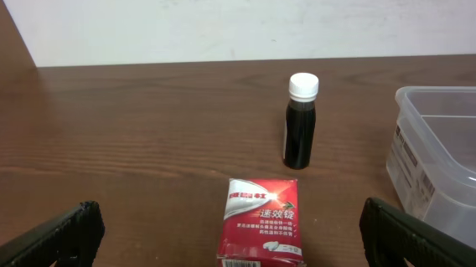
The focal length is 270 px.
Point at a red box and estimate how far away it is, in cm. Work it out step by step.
Position in the image: (261, 237)
Opposite edges: (224, 223), (297, 223)
Apparent size = 297 - 224 = 73 px
Real size ~ 6.3 cm
Depth = focal length * real size / apparent size = 270 * 6.3 / 73 = 23.3 cm
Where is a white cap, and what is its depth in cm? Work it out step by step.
Position in the image: (303, 81)
Opposite edges: (289, 87), (318, 87)
Apparent size = 318 - 289 = 29 px
Real size ~ 2.9 cm
Depth = focal length * real size / apparent size = 270 * 2.9 / 29 = 27.0 cm
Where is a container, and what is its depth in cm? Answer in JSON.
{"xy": [439, 156], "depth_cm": 19.8}
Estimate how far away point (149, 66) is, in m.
0.63
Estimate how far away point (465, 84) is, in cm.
46.2
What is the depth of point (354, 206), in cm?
28.3
